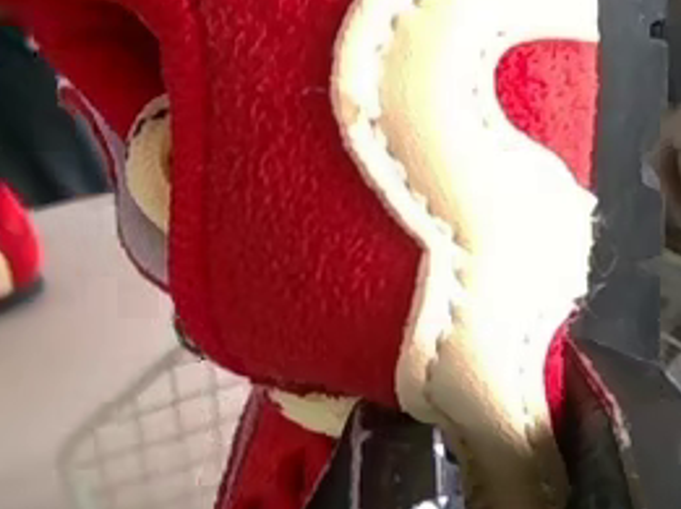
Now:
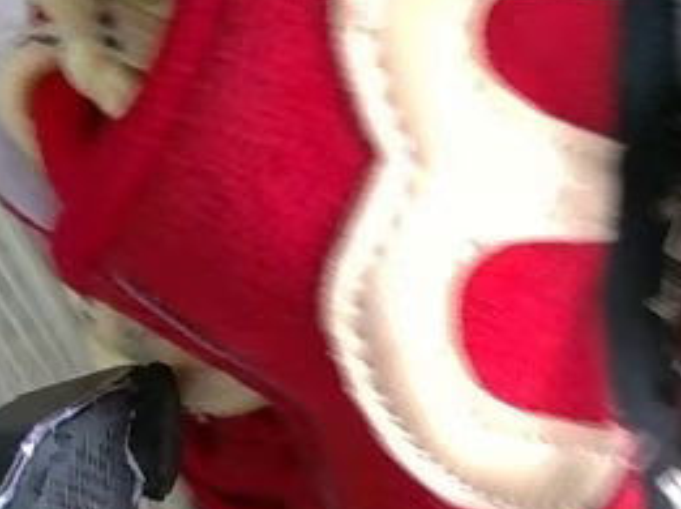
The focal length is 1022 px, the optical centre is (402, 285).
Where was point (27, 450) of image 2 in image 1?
on the gripper
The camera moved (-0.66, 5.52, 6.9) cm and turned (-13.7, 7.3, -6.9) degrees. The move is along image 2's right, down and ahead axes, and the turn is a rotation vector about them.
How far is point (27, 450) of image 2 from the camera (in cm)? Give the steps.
In image 1: it moves with the camera, so can't triangulate
Depth by eye ≈ 7.7 cm
